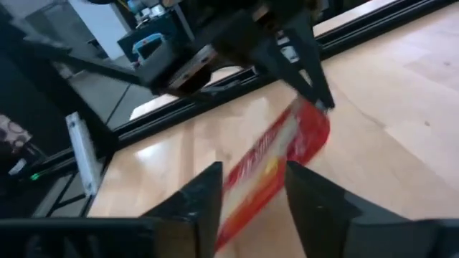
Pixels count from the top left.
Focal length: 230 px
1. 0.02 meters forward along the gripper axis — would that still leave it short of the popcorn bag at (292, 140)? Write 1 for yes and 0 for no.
1
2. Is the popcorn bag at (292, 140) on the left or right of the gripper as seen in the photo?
right
